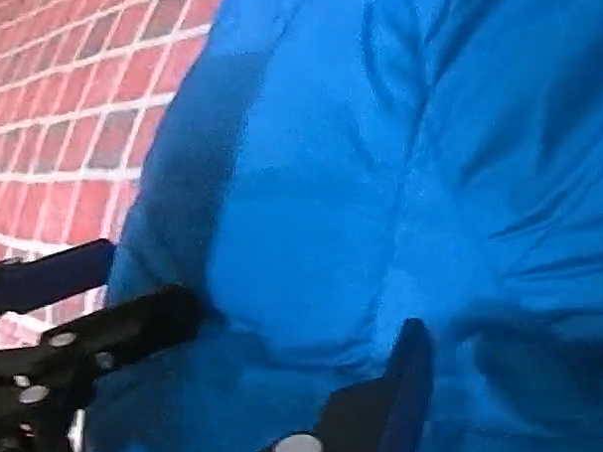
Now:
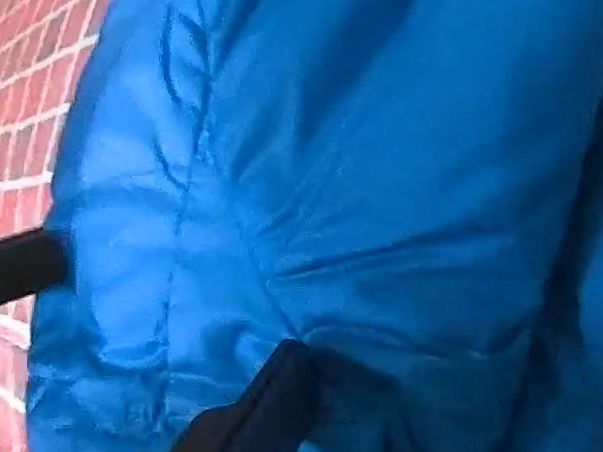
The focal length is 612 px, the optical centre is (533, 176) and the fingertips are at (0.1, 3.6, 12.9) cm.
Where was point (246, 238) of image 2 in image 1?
[480, 237]
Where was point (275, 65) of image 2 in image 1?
[517, 78]
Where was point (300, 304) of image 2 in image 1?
[547, 299]
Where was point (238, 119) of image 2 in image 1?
[471, 125]
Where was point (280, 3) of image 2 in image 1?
[514, 23]
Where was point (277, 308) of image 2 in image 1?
[515, 303]
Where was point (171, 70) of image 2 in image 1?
[377, 68]
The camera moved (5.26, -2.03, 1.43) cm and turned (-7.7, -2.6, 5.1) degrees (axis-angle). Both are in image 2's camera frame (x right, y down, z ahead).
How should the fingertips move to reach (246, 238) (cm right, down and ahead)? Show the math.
Match in image 1: (480, 237)
Lens distortion: too large to triangulate
Depth by eye ≈ 12.5 cm
Right of the camera ≈ -6.4 cm
Down from the camera ≈ 1.4 cm
Offset = (right, down, depth) − fingertips = (-6.4, 1.4, 12.5) − (0.1, 3.6, 12.9) = (-6.5, -2.2, -0.4) cm
Between the fingers? no
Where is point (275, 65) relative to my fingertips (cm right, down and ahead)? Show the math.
Match in image 1: (517, 78)
Lens distortion: too large to triangulate
Depth by eye ≈ 12.6 cm
Right of the camera ≈ -5.7 cm
Down from the camera ≈ -2.5 cm
Offset = (right, down, depth) − fingertips = (-5.7, -2.5, 12.6) − (0.1, 3.6, 12.9) = (-5.8, -6.1, -0.3) cm
Between the fingers? no
